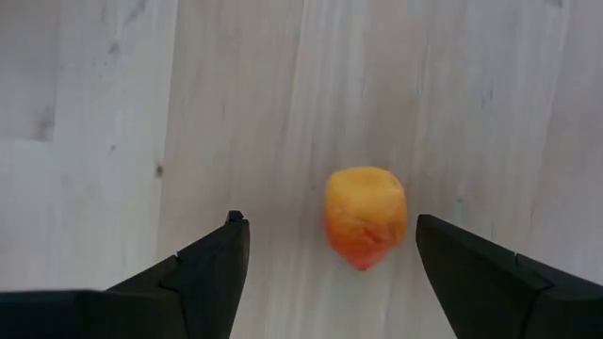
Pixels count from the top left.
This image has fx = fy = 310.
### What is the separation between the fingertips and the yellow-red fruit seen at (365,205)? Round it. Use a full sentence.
The distance separating the yellow-red fruit seen at (365,205) from the fingertips is 1 inch.

